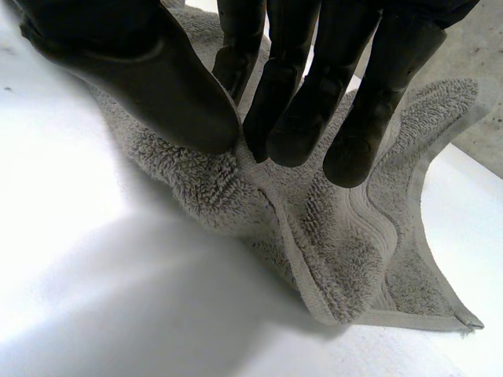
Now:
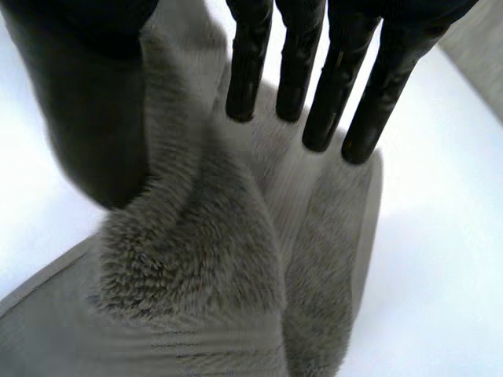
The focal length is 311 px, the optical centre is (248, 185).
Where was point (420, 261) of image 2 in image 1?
[486, 269]
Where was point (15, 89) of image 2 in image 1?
[71, 151]
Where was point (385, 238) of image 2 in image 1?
[451, 253]
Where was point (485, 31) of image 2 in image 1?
[418, 78]
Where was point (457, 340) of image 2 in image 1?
out of view
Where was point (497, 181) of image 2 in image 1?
[485, 191]
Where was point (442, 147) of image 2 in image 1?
[435, 169]
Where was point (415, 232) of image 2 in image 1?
[465, 243]
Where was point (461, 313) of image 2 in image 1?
out of view
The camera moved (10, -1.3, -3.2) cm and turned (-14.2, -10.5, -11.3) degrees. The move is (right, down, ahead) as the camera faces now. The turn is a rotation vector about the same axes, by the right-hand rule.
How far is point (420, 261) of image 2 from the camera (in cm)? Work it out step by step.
Match in image 1: (486, 269)
Lens distortion: small
With the camera's turn undone = (486, 269) rotated by (14.2, 10.5, 11.3) degrees = (556, 253)
Shift in x = 556 − 420 = 136 px
Pixels from centre = 556 − 248 = 308 px
Depth = (focal length × move right − pixels from centre × move ahead) / shift = (311 × 10 − 308 × (-3.2)) / 136 = (3110 − (-985.6)) / 136 = 4095.6 / 136 = 30.1 cm
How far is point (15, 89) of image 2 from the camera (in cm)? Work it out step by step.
Match in image 1: (71, 151)
Lens distortion: small
With the camera's turn undone = (71, 151) rotated by (14.2, 10.5, 11.3) degrees = (148, 47)
Shift in x = 148 − 15 = 133 px
Pixels from centre = 148 − 248 = -100 px
Depth = (focal length × move right − pixels from centre × move ahead) / shift = (311 × 10 − (-100) × (-3.2)) / 133 = (3110 − 320) / 133 = 2790 / 133 = 21.0 cm
